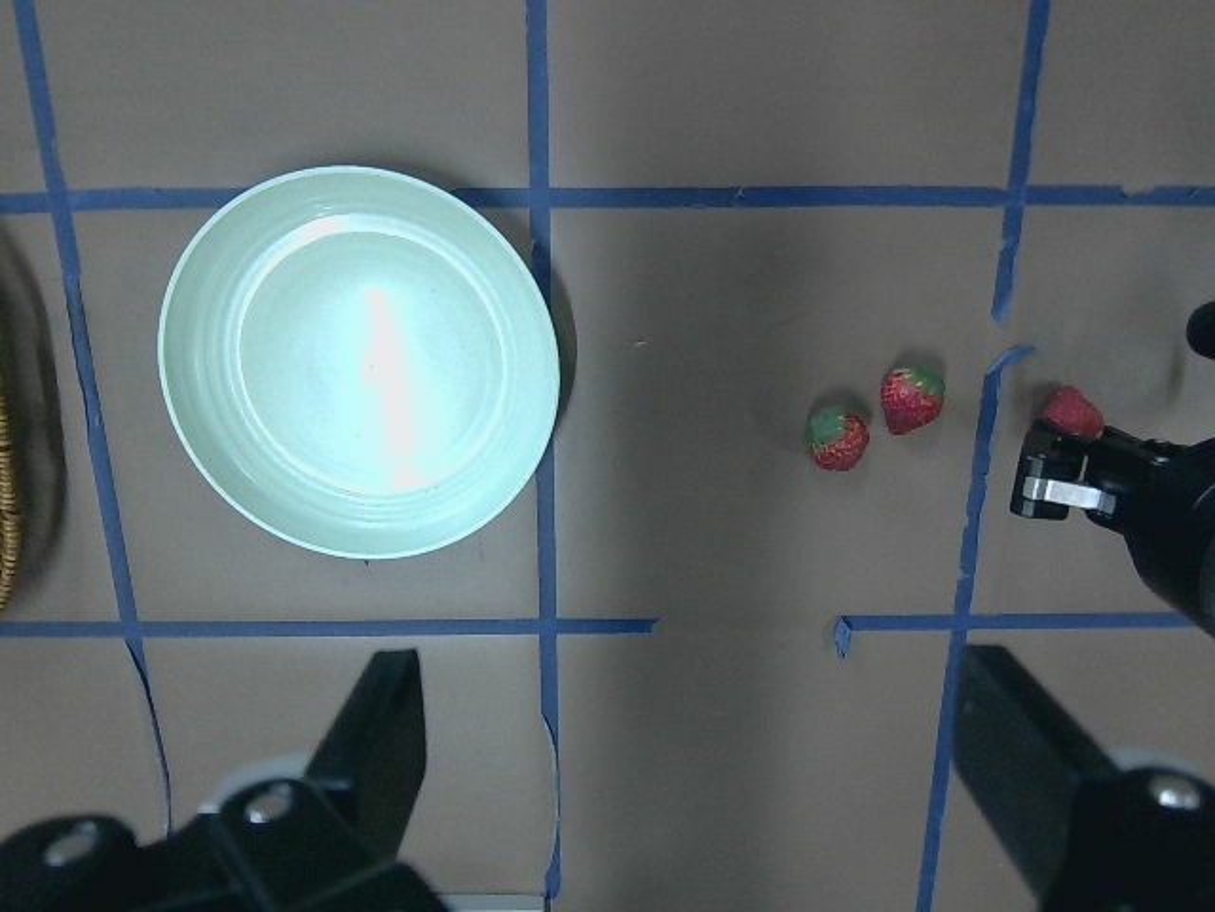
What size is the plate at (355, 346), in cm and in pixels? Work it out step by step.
Actual size ≈ 19.5 cm
Opposite edges: (160, 362), (557, 362)
Size in pixels = 557 − 160 = 397 px
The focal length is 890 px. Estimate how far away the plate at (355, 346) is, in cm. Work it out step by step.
Distance from the camera = focal length × actual size / size in pixels = 890 × 19.5 / 397 = 43.7 cm
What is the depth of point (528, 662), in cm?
51.7
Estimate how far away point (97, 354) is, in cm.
46.0
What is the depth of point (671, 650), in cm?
51.6
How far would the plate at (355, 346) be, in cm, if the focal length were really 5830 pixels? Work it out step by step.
Distance from the camera = focal length × actual size / size in pixels = 5830 × 19.5 / 397 = 286.4 cm
